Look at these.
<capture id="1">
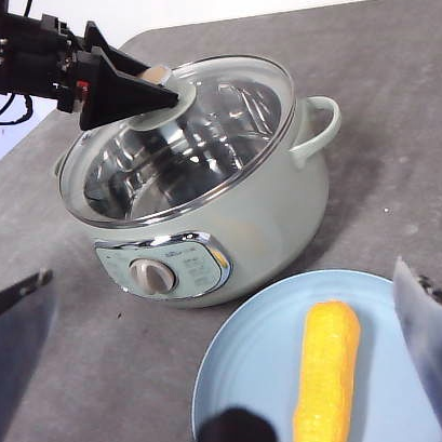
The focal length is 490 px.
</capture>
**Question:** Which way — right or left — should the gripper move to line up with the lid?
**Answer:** Left

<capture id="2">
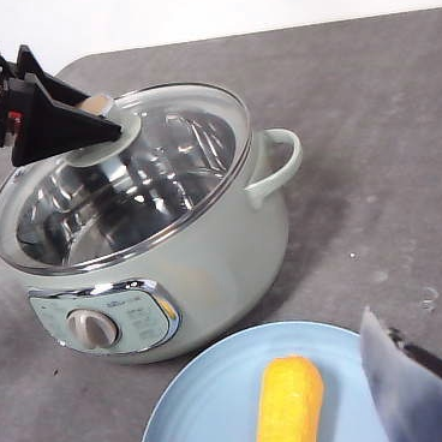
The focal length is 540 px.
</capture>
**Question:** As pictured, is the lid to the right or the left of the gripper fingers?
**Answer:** Left

